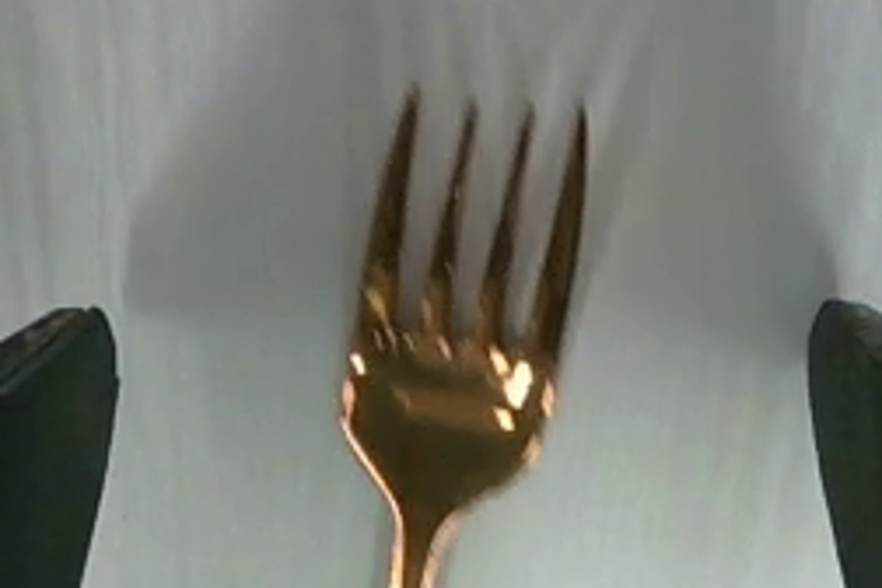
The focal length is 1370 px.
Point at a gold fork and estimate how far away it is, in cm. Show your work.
Position in the image: (453, 376)
Endpoints: (344, 395), (545, 428)
Apparent span = sqrt((545 - 344)^2 + (428 - 395)^2) = 204 px
Physical span: about 2.3 cm
Distance from the camera = focal length * physical span / apparent span = 1370 * 2.3 / 204 = 15.4 cm
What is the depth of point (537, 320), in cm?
15.3
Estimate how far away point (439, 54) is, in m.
0.14
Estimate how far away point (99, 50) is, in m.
0.15
